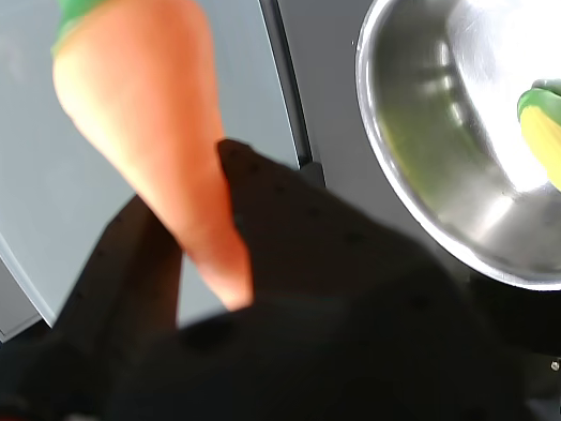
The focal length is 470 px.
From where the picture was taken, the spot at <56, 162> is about 438 millimetres away.
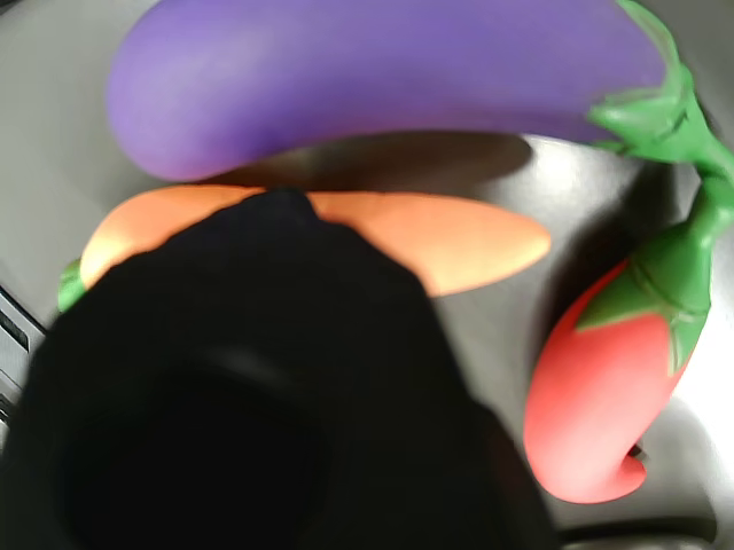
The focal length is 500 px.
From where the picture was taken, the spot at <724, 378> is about 125 millimetres away.
